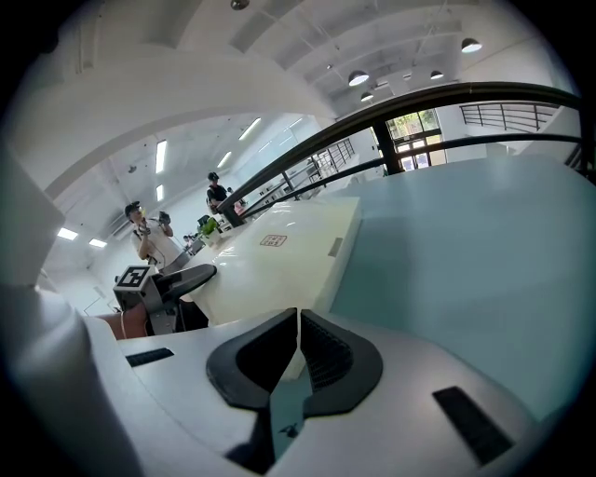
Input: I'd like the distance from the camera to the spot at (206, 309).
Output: 17.4 cm
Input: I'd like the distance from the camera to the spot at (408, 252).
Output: 18.5 cm
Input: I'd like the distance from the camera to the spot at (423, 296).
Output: 12.7 cm
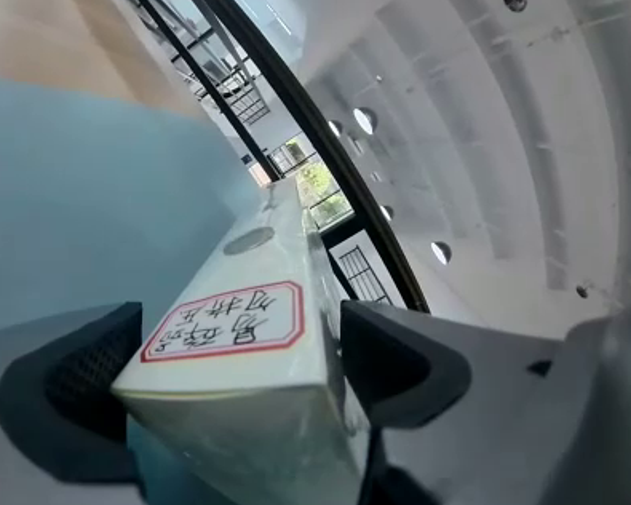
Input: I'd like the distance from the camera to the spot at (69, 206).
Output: 9.5 cm
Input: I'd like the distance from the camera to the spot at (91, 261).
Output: 10.3 cm
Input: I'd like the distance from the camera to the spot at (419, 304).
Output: 100.6 cm
